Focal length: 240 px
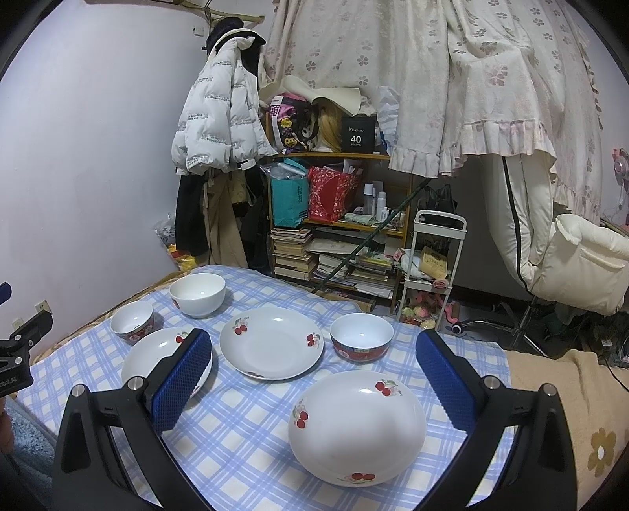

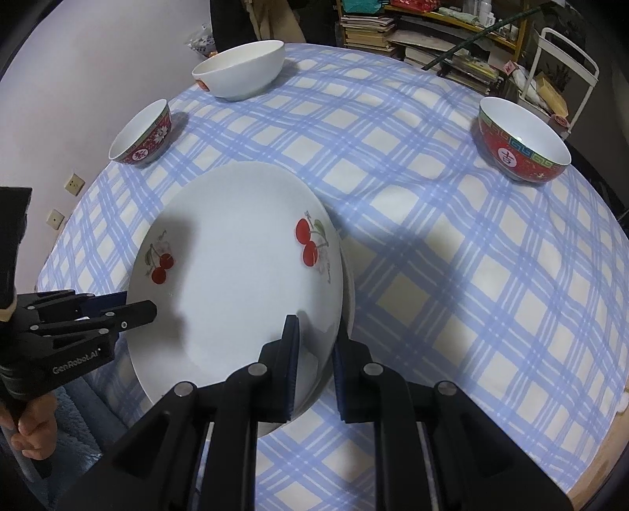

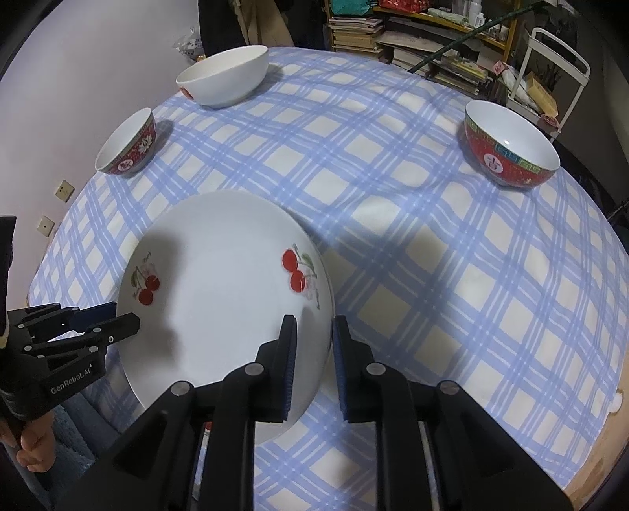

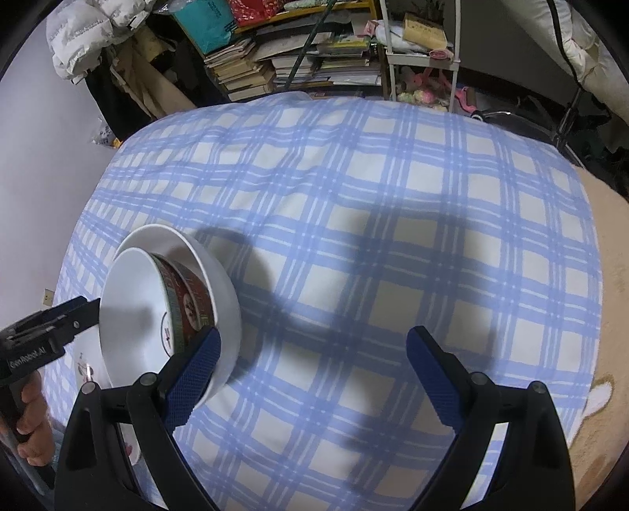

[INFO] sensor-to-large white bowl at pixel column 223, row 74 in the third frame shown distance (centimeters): 21.1
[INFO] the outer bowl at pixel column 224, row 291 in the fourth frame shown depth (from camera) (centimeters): 13.8
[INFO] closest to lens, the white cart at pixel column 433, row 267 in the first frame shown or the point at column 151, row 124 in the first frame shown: white cart at pixel column 433, row 267 in the first frame shown
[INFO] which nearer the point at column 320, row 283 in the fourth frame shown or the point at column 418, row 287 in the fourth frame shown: point at column 418, row 287 in the fourth frame shown
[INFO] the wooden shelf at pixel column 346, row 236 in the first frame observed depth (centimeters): 120.9
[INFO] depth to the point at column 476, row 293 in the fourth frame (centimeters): 12.8
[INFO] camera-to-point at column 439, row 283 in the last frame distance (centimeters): 13.8
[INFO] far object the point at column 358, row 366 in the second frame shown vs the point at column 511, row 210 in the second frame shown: point at column 511, row 210 in the second frame shown
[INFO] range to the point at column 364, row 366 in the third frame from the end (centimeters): 7.8
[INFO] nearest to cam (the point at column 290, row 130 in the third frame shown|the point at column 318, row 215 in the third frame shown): point at column 318, row 215 in the third frame shown
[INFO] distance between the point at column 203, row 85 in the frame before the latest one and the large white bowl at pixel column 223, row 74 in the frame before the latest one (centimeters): 3.0
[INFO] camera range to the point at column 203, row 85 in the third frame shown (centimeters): 21.7
